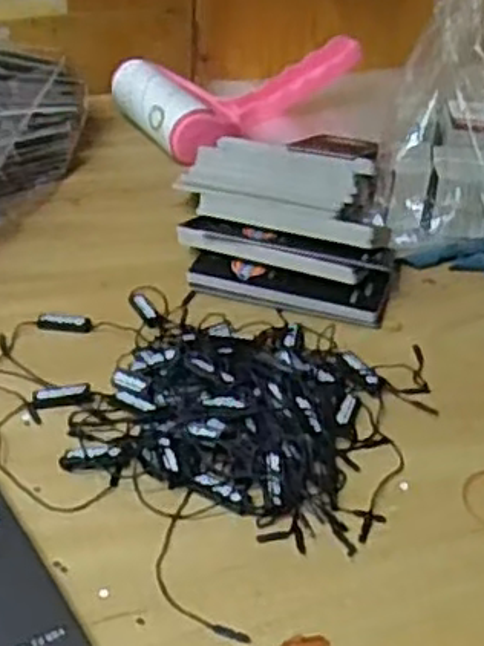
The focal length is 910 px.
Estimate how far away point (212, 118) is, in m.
0.691
